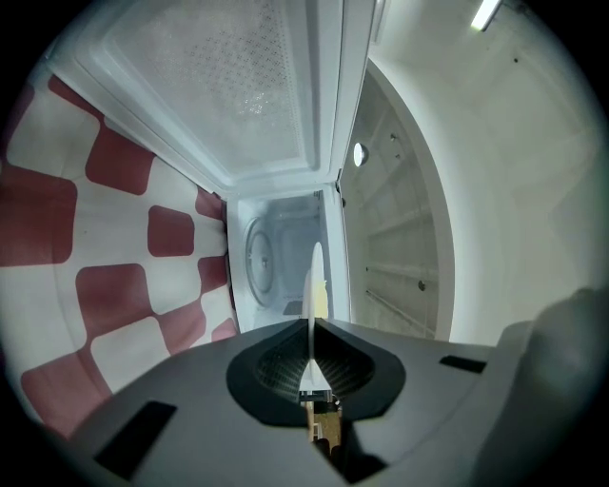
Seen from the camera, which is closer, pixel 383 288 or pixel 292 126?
pixel 292 126

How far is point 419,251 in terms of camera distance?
2.532m

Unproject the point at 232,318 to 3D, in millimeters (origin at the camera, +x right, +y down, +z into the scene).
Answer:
(-164, 162, 283)

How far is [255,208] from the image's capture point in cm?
35.0

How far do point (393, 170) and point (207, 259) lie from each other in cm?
397.6

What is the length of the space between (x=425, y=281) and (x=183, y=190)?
11.179ft

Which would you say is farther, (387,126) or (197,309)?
(387,126)

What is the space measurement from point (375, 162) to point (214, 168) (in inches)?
183.14

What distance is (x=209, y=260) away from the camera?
9.42 inches

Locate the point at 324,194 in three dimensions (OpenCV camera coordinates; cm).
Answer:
(3.5, -10.0, 26.5)

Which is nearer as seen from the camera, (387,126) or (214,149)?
(214,149)

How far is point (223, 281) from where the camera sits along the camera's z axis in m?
0.272

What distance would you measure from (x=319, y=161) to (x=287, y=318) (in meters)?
0.332

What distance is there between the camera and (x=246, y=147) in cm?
16.2

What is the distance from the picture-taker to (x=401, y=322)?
3046mm

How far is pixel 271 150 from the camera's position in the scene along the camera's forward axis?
17.4cm

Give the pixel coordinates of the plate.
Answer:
[322,302]

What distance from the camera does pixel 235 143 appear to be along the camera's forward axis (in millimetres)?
149
